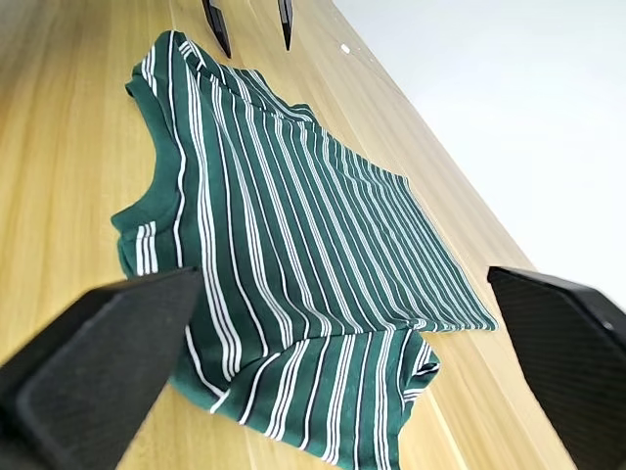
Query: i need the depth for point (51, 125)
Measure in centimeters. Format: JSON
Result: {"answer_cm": 18.6}
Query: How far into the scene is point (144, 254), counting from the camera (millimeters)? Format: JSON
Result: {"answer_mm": 168}
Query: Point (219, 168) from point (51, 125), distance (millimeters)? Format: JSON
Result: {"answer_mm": 104}
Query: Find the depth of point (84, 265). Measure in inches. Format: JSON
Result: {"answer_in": 6.1}
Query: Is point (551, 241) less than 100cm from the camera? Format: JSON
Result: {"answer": true}
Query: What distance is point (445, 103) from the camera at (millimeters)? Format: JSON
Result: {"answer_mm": 794}
